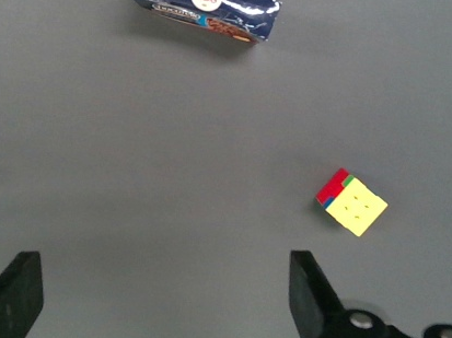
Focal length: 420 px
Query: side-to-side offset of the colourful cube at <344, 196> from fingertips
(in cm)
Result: 20.5 centimetres to the right.
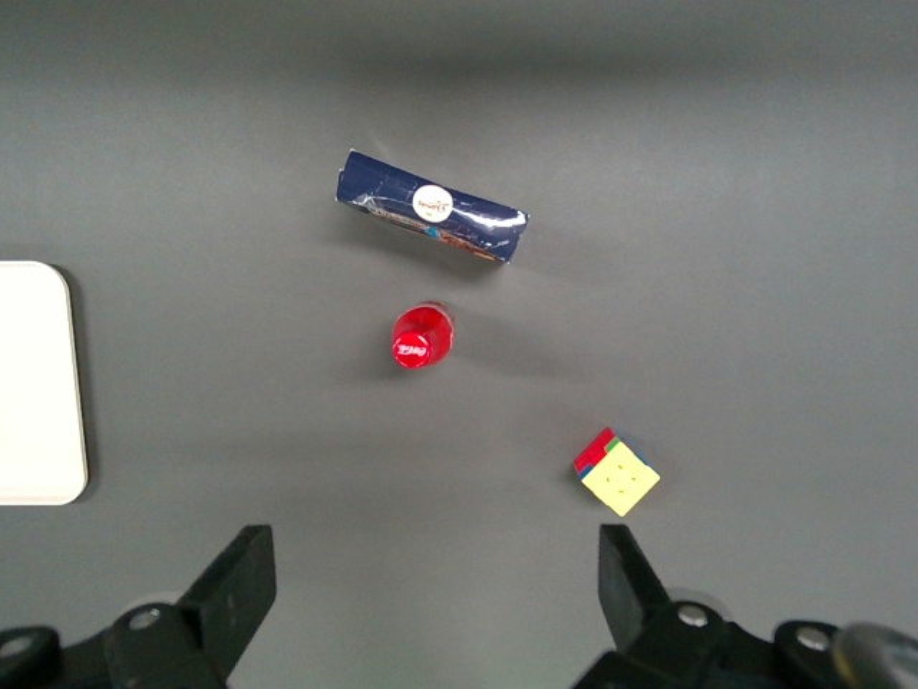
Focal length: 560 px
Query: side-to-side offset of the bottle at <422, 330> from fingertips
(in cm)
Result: 2.5 centimetres to the left.
